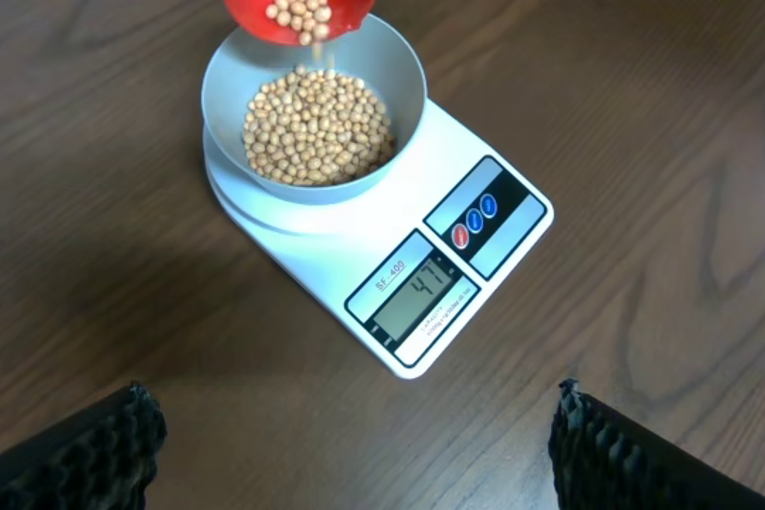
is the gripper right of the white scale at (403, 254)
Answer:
No.
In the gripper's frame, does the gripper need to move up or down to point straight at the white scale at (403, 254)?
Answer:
Down.
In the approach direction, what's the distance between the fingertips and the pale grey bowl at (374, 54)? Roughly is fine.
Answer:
23cm.
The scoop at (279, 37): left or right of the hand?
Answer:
Left.
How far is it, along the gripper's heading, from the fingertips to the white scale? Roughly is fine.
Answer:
18cm.
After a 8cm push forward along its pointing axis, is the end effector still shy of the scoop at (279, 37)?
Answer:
Yes.
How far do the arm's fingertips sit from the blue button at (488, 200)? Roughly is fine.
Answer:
23cm.
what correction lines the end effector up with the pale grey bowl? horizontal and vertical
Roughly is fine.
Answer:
Right by 1cm and up by 6cm.
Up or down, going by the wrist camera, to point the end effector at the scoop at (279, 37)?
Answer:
Up.
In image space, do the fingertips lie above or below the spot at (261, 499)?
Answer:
Above.
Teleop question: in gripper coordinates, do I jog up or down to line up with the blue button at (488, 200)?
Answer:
Down.
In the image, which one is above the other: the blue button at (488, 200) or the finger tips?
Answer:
The blue button at (488, 200).
